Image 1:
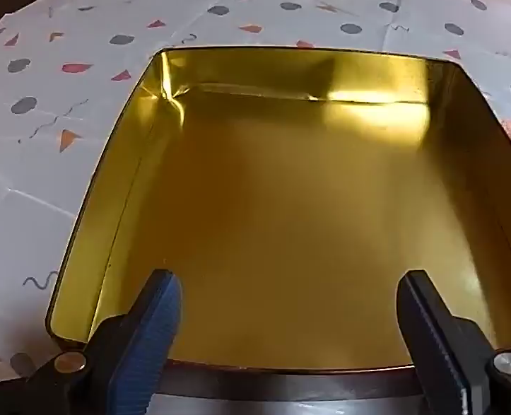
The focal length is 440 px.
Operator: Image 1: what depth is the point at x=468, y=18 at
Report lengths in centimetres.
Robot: It's 57.0 cm away.
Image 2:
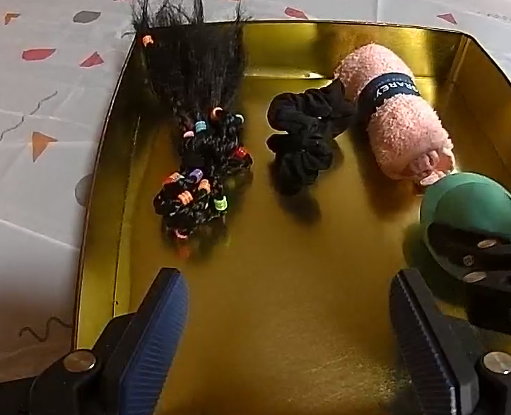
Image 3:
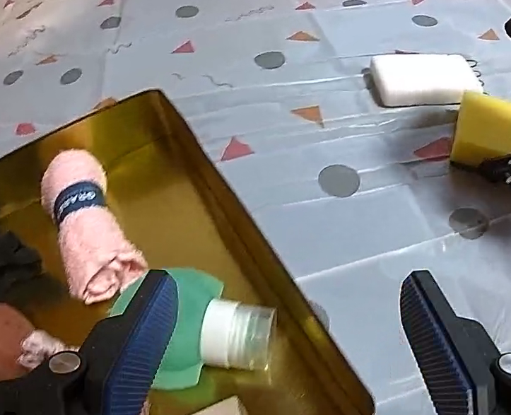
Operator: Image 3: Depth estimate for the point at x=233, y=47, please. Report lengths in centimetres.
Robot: 44.3 cm from the camera.
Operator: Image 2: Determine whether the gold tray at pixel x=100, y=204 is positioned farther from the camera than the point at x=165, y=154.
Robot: no
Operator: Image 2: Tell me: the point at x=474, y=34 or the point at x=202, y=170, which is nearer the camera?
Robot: Closer: the point at x=202, y=170
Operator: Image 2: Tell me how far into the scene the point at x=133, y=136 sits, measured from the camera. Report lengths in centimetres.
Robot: It's roughly 28.9 cm from the lens.
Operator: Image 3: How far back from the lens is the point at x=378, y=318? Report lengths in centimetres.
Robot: Close to 24.7 cm.
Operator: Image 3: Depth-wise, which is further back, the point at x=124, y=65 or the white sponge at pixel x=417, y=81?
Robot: The point at x=124, y=65 is further.
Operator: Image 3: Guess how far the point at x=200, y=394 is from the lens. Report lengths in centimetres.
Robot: Roughly 23.0 cm from the viewpoint.
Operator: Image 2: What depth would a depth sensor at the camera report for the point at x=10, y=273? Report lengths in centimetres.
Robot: Roughly 23.0 cm from the viewpoint.
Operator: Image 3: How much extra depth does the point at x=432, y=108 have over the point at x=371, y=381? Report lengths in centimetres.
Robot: By about 13.3 cm.
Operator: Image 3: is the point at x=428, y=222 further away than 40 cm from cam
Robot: no
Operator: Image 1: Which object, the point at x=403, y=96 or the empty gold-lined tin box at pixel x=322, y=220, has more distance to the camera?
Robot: The point at x=403, y=96 is farther.
